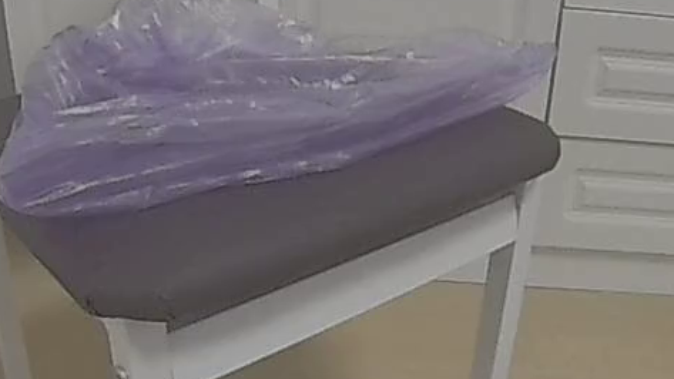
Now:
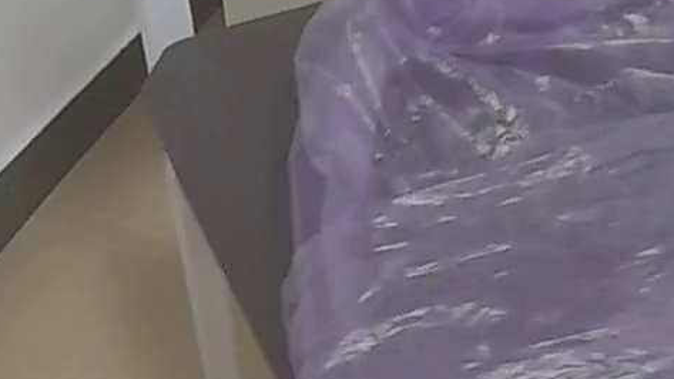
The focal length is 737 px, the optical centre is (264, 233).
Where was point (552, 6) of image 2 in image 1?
[176, 59]
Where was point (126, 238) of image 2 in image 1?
out of view
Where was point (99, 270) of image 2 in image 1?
out of view
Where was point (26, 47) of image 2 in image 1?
out of view
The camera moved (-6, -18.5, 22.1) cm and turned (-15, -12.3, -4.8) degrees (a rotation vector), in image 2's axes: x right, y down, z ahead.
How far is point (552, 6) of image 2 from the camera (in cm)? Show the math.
In image 1: (176, 59)
Lens distortion: too large to triangulate
Depth by eye ~ 29.4 cm
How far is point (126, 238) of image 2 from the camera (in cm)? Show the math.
In image 1: out of view, so can't triangulate
Depth by eye ~ 92.0 cm
